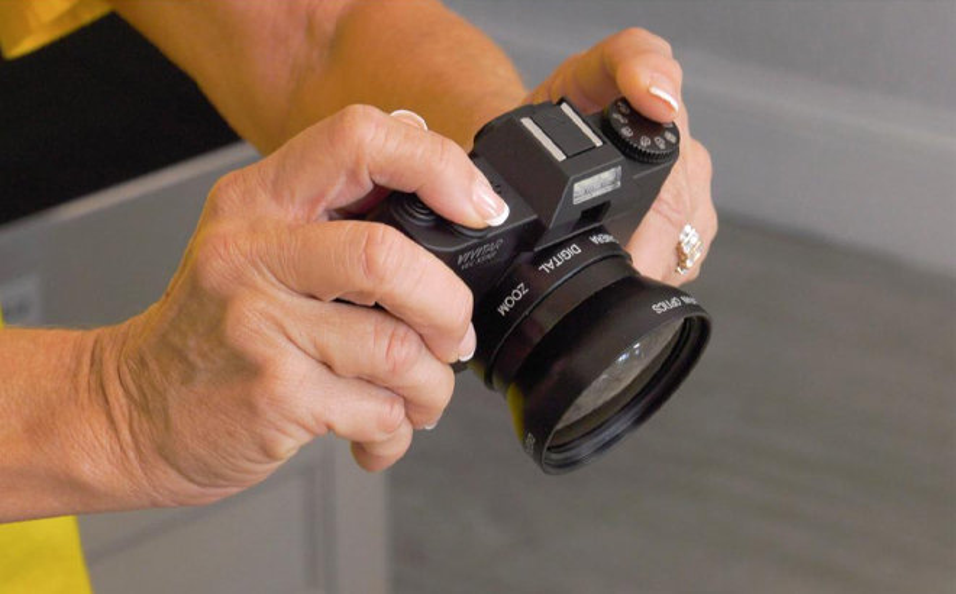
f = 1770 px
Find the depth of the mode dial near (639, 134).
55.1 centimetres

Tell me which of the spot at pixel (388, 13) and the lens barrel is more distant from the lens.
The spot at pixel (388, 13)

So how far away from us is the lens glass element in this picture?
57.3 centimetres

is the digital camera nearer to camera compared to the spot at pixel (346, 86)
Yes

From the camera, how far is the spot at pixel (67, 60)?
76.5 centimetres

